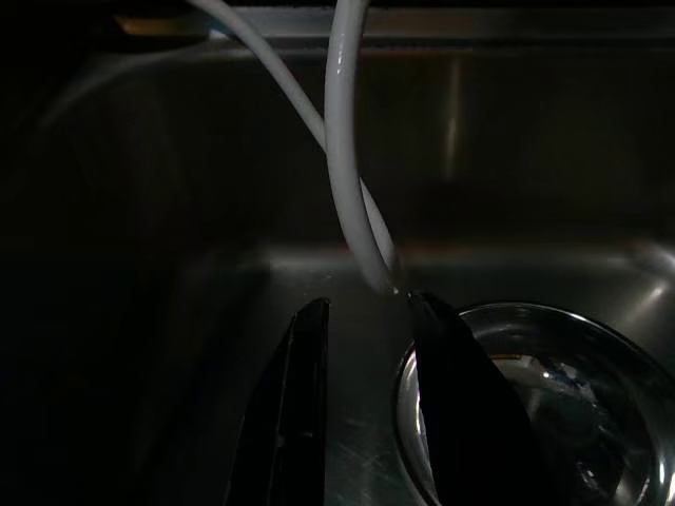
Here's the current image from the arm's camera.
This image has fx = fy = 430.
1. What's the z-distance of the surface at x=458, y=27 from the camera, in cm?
28 centimeters
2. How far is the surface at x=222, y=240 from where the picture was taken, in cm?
36 centimeters
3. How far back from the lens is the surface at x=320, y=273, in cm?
37 centimeters
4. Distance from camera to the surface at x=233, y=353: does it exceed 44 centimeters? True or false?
false
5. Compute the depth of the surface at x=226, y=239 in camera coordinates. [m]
0.36 meters
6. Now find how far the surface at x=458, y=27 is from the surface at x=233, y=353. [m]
0.28 meters
